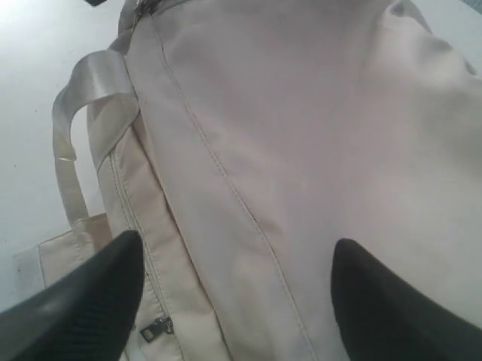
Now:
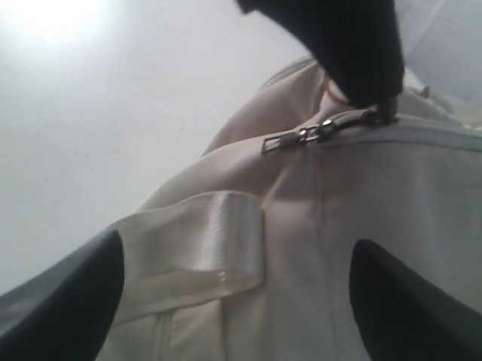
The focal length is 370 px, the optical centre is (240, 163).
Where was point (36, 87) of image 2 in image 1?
out of view
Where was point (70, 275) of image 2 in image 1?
on the gripper
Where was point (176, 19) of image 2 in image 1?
out of view
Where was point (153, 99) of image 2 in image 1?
[92, 29]
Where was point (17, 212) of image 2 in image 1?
[24, 146]
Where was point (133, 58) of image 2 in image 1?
[65, 0]
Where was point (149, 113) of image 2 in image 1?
[93, 42]
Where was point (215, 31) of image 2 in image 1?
out of view
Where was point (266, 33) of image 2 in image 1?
out of view
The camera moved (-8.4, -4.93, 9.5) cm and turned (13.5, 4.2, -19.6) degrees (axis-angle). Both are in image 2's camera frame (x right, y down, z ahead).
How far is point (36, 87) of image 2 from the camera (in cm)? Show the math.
In image 1: out of view, so can't triangulate
Estimated depth ≈ 40.3 cm
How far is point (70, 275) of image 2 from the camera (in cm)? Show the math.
In image 1: it moves with the camera, so can't triangulate
Estimated depth ≈ 8.7 cm
